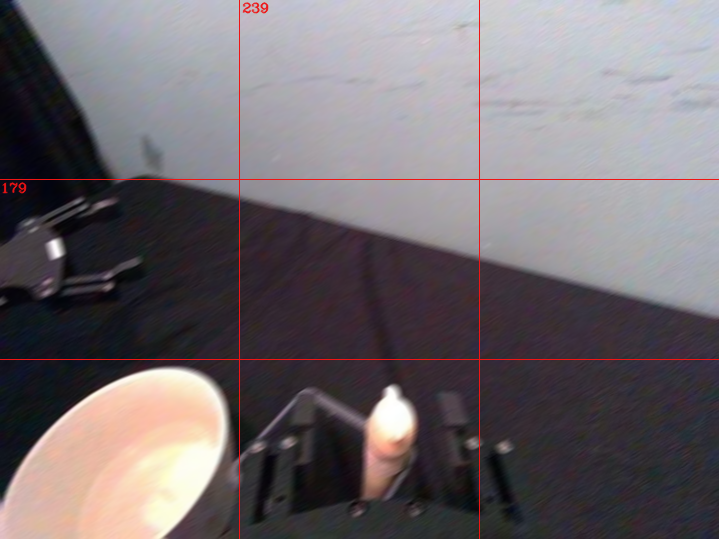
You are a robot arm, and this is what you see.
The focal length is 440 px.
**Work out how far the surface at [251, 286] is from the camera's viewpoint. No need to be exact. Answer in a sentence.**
The photo places the surface at [251, 286] at a depth of 484 millimeters.

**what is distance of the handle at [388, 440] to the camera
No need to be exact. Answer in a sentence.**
Along the camera's viewing axis, the handle at [388, 440] is 140 millimeters out.

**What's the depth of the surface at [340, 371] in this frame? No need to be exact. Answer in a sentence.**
Relative to the camera, the surface at [340, 371] sits at a depth of 368 millimeters.

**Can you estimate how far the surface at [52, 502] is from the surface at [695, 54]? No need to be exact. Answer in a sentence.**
The distance from the surface at [695, 54] to the surface at [52, 502] is 478 millimeters.

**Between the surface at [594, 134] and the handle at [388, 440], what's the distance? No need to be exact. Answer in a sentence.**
Measured point to point, the surface at [594, 134] and the handle at [388, 440] are 295 millimeters apart.

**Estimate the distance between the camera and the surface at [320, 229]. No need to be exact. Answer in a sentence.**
Measured from the camera, the surface at [320, 229] is 547 millimeters away.

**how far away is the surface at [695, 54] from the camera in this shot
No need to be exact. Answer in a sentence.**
In camera coordinates, the surface at [695, 54] has a depth of 267 millimeters.

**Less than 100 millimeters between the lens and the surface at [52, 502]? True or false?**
false

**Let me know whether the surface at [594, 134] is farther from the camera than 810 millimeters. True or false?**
false

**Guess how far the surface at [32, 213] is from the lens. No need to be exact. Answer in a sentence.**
From where the picture was taken, the surface at [32, 213] is about 850 millimeters away.

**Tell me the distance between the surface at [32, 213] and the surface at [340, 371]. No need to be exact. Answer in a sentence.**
Taking depth into account, the surface at [32, 213] and the surface at [340, 371] are 806 millimeters apart.

